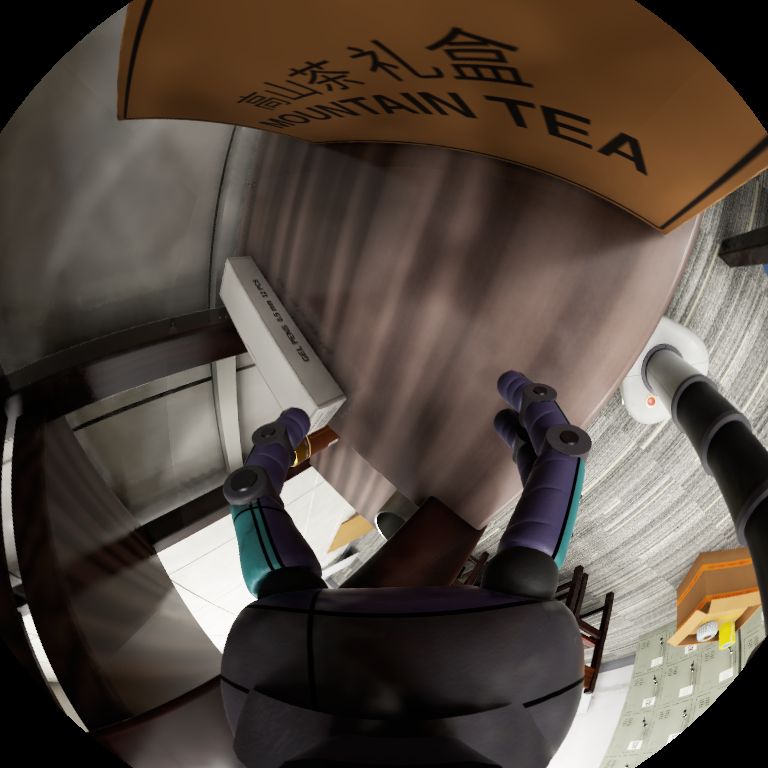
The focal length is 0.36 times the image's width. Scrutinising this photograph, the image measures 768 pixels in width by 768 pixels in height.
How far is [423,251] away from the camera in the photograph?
0.124 m

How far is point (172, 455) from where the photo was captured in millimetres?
351

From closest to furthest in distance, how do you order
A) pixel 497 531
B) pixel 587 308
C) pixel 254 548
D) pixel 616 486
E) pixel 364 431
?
pixel 254 548 < pixel 587 308 < pixel 364 431 < pixel 616 486 < pixel 497 531

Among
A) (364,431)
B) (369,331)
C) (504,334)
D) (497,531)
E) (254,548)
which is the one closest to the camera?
(254,548)

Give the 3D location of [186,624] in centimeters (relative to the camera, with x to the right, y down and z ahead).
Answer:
(-26.3, 32.1, 19.8)

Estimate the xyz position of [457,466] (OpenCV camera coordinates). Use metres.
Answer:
(0.042, 0.047, 0.150)

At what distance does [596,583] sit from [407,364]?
2.196m

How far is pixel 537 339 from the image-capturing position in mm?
104

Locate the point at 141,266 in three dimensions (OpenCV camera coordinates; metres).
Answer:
(-0.249, -0.121, 0.188)

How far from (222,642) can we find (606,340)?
352.6 centimetres

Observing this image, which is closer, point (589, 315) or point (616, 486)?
point (589, 315)

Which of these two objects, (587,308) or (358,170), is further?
(358,170)

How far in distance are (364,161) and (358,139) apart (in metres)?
0.015

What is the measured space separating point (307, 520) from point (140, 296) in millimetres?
1121

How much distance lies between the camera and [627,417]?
0.912m

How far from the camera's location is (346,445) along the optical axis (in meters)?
0.477

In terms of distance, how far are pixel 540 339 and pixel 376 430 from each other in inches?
4.65

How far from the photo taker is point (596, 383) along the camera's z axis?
92mm

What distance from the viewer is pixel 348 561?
286.4 centimetres

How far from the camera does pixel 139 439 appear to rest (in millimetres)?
284

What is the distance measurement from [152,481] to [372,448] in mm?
428

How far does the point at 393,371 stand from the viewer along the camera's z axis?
0.159 meters

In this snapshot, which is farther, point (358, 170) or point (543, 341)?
point (358, 170)
